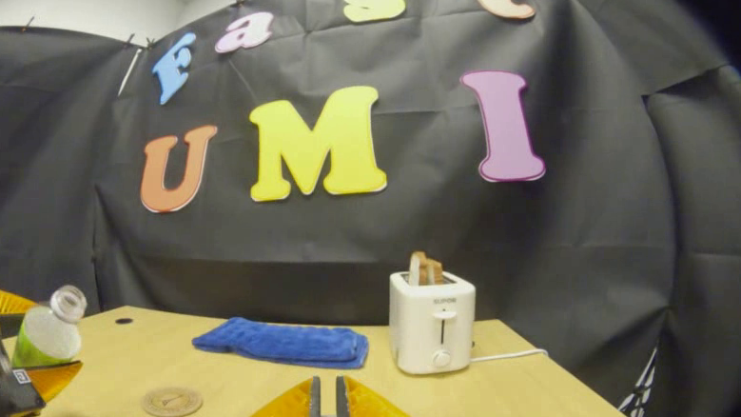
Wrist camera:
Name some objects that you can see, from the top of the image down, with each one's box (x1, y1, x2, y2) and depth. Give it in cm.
- yellow letter M: [250, 86, 386, 202]; 68.9 cm
- orange letter U: [140, 126, 218, 213]; 86.3 cm
- white toaster: [389, 271, 476, 374]; 42.3 cm
- blue towel: [192, 317, 368, 368]; 54.3 cm
- round wooden coaster: [143, 387, 203, 417]; 34.2 cm

